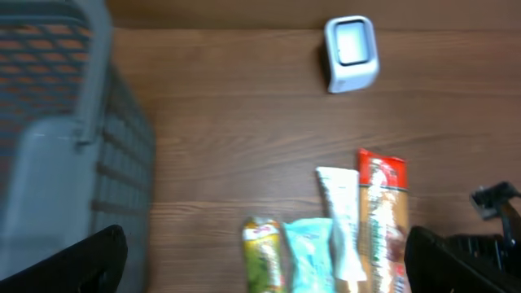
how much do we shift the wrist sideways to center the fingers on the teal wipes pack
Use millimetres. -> 77 right
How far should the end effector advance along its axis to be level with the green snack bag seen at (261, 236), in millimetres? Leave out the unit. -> 246
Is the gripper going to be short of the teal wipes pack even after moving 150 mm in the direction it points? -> Yep
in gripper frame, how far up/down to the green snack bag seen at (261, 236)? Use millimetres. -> 242 down
